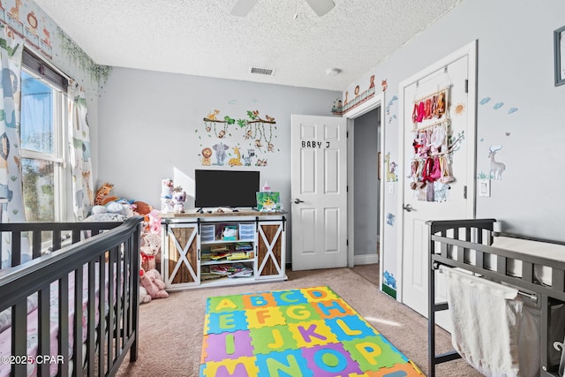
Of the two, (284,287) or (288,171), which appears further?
(288,171)

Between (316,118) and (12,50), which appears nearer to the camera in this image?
(12,50)

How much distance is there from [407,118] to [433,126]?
1.06 feet

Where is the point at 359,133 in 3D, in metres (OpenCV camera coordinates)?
(1.09, -0.77, 3.74)

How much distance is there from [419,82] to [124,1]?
2.35m

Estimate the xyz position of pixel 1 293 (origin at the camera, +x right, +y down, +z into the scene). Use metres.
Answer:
(-0.59, 0.22, 0.56)

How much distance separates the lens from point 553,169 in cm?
135

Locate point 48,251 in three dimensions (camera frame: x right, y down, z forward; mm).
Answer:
(-1777, 477, 2025)

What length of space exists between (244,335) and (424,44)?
8.81 ft

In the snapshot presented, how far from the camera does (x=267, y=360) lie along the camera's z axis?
1.63m

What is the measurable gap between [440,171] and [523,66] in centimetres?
79

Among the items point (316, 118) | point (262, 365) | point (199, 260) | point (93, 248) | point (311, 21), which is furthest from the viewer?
point (316, 118)

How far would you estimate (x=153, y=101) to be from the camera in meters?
3.11

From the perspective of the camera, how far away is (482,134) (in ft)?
5.66

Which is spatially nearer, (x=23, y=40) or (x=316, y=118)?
(x=23, y=40)

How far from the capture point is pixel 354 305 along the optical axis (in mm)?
2408

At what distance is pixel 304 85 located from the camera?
348cm

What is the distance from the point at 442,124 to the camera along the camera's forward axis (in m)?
2.03

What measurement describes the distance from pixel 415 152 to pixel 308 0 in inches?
58.5

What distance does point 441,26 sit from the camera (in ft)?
6.65

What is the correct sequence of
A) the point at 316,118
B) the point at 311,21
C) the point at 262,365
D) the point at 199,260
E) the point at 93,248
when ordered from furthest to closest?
the point at 316,118 → the point at 199,260 → the point at 311,21 → the point at 262,365 → the point at 93,248

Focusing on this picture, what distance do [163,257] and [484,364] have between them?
265 centimetres

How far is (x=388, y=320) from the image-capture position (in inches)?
84.6
